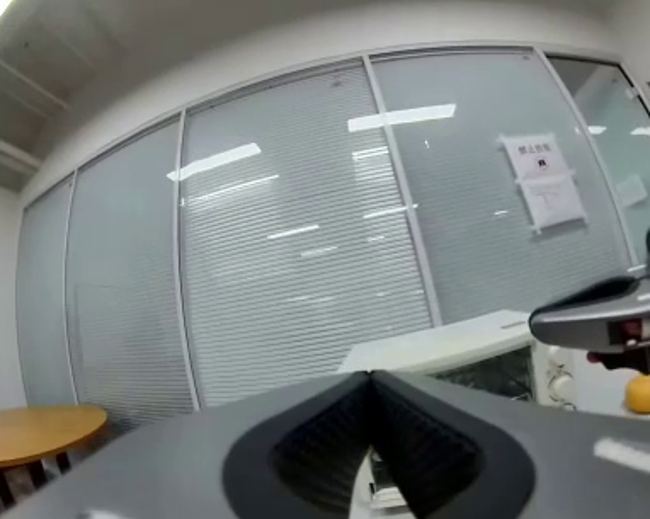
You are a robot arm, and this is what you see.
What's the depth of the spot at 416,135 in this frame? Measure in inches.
About 40.4 inches from the camera.

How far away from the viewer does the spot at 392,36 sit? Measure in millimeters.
1124 millimeters, roughly.

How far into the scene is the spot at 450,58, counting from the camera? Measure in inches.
About 41.2 inches from the camera.

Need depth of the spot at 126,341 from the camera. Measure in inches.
I'd say 45.7 inches.

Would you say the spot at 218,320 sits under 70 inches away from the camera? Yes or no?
yes

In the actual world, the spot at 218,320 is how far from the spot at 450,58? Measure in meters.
About 1.748 meters.

